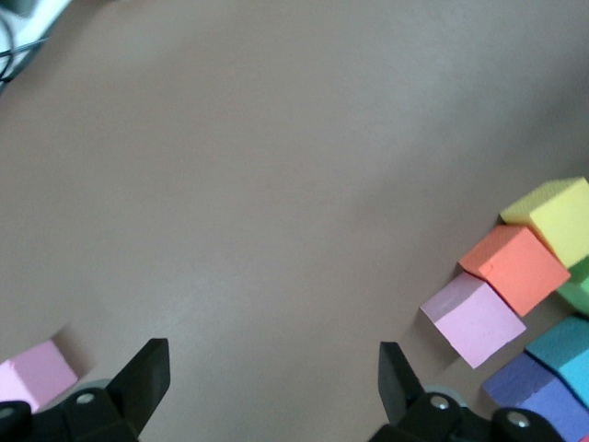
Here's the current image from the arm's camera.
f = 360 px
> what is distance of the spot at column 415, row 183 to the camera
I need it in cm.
39.4 cm.
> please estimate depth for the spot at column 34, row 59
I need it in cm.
43.0 cm.
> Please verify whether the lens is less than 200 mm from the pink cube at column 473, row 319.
No.
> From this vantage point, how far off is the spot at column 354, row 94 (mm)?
395 mm.
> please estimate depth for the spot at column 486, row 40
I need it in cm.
37.9 cm.
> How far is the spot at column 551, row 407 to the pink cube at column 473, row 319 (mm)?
111 mm.
